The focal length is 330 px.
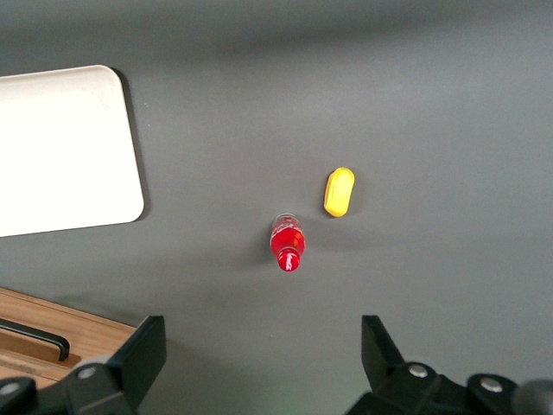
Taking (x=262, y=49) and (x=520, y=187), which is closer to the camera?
(x=262, y=49)

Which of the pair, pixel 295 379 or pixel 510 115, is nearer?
pixel 510 115

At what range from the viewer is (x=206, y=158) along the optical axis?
577 millimetres

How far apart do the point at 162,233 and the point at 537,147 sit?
2.250 feet

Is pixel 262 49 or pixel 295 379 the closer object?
pixel 262 49

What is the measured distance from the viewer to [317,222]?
600mm

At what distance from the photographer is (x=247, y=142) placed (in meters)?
0.574

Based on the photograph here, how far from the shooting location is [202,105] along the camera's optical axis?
562mm

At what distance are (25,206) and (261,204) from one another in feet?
1.373

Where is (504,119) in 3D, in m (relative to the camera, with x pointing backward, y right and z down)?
(-0.575, 0.391, -0.154)

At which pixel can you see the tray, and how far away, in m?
[103,173], 0.577 m

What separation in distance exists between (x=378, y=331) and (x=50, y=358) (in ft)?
1.913

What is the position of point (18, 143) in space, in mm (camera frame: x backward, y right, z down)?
(-566, -450, -112)

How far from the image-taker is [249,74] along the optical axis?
55.5 cm

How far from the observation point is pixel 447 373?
657 mm

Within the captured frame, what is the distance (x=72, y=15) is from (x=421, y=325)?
2.691ft

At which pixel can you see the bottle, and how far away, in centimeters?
[288,245], 46.6 centimeters

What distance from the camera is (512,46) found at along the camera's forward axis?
1.821 feet

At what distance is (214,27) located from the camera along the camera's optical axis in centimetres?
54.1
